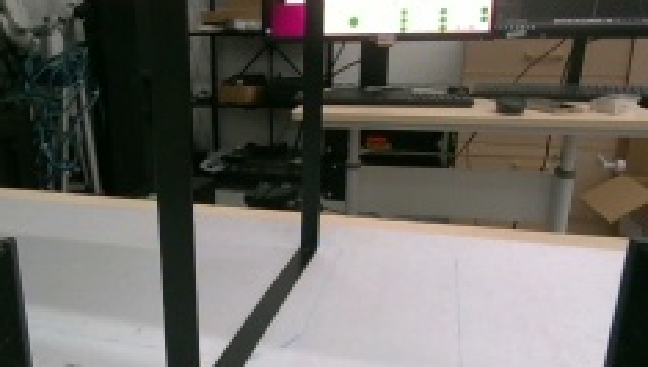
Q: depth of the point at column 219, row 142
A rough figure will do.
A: 346 cm.
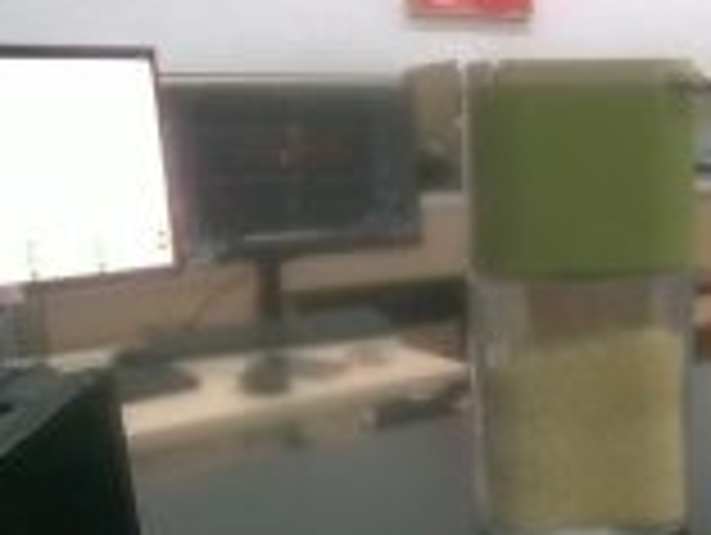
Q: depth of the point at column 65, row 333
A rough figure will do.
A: 236 cm.
